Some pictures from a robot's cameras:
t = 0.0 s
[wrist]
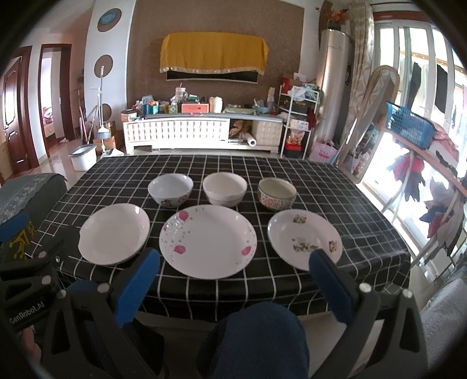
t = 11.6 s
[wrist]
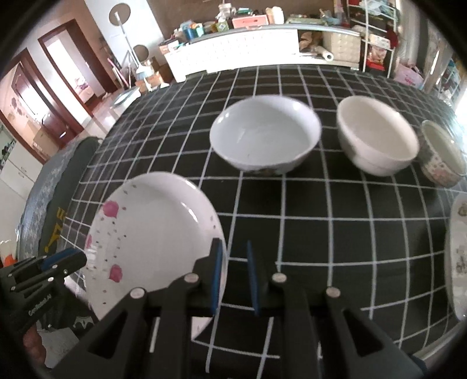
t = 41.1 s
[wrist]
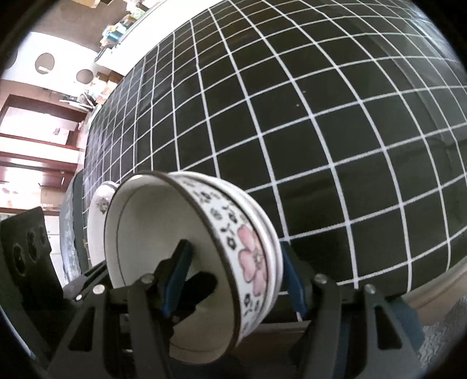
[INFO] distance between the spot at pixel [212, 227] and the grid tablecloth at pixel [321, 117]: 14.8 cm.
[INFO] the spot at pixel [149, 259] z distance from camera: 14.4 cm.
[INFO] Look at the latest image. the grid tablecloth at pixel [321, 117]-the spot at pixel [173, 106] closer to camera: The grid tablecloth at pixel [321, 117].
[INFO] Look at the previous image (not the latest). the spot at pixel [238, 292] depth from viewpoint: 15.3 cm.
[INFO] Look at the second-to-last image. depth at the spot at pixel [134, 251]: 18.7 cm.
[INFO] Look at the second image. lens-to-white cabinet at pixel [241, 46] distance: 109.8 cm.
